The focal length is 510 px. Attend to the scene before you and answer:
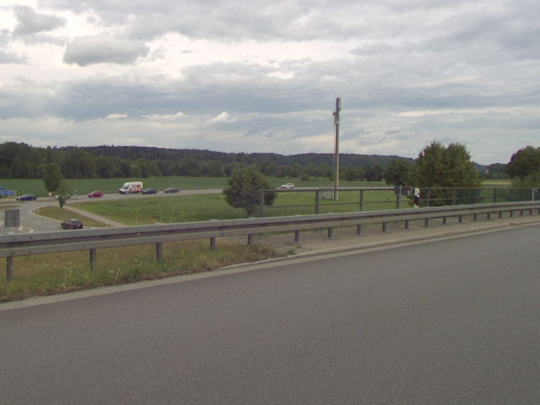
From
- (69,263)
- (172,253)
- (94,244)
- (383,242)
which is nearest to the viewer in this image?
(94,244)

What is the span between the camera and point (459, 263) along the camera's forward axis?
10.4 meters

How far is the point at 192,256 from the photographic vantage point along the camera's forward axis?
8842mm

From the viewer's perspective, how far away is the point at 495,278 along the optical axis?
879 centimetres

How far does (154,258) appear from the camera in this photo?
28.4 ft

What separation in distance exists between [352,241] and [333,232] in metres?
0.47

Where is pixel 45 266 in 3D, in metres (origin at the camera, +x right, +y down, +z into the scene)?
(-3.92, 1.09, 8.39)

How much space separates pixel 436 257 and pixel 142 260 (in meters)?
6.00

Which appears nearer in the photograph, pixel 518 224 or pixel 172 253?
pixel 172 253

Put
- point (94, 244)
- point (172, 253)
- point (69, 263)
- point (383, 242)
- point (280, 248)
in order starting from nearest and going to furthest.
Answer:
1. point (94, 244)
2. point (69, 263)
3. point (172, 253)
4. point (280, 248)
5. point (383, 242)

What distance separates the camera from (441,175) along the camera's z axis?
65.2 m

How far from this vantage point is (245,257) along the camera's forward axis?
953 cm

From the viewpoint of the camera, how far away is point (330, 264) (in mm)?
9695

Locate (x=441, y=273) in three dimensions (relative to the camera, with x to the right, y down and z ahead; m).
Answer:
(2.73, 1.11, 9.03)

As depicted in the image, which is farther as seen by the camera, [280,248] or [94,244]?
[280,248]

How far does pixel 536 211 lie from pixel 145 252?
21126 millimetres

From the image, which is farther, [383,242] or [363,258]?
[383,242]

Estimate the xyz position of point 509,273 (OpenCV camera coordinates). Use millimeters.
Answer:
(3808, 1100, 9207)

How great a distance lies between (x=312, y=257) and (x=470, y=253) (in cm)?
371

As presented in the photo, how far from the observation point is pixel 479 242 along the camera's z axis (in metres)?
14.2

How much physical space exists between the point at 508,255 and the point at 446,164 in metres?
55.9

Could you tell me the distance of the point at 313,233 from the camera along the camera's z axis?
13.7 metres

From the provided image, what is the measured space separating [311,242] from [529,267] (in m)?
4.16
